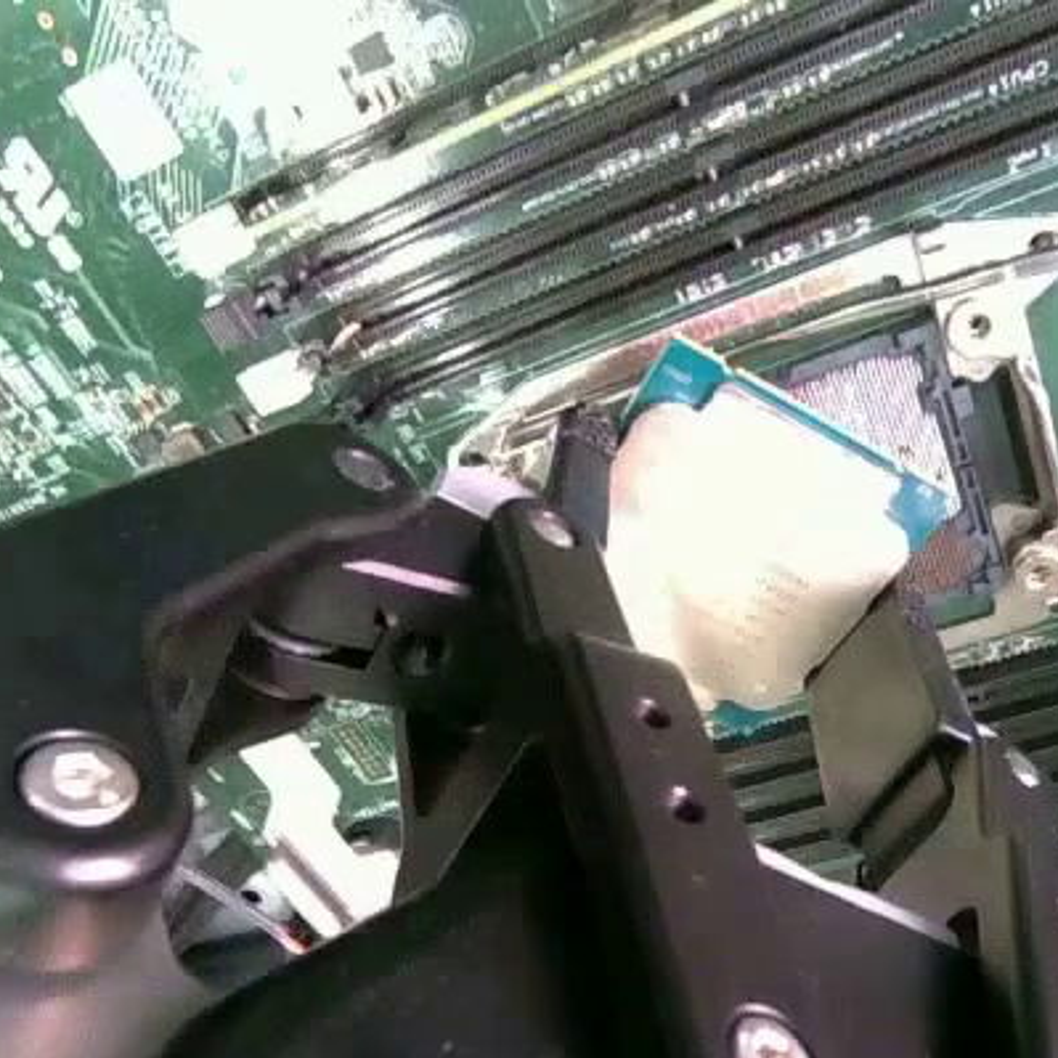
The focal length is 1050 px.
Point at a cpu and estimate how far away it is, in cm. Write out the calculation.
Pixel: (783, 518)
Endpoints: (623, 429), (855, 627)
Apparent span = √((855 - 623)² + (627 - 429)²) = 305 px
Actual span ≈ 4.4 cm
Depth = focal length × actual span / apparent span = 1050 × 4.4 / 305 = 15.1 cm
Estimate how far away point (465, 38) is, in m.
0.139
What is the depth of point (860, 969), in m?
0.083
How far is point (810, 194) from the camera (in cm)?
14.7
